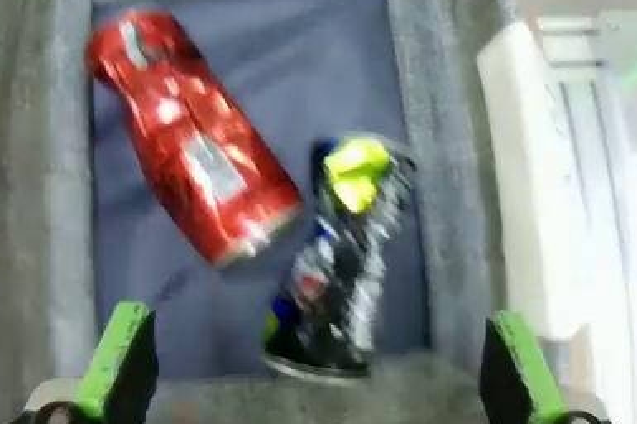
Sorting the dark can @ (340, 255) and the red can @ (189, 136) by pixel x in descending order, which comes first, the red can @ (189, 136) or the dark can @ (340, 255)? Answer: the dark can
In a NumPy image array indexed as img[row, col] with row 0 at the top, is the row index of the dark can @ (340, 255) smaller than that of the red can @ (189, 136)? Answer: no
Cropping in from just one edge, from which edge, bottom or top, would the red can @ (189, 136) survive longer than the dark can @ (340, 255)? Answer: bottom
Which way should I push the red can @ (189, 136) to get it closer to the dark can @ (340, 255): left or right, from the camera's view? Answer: right
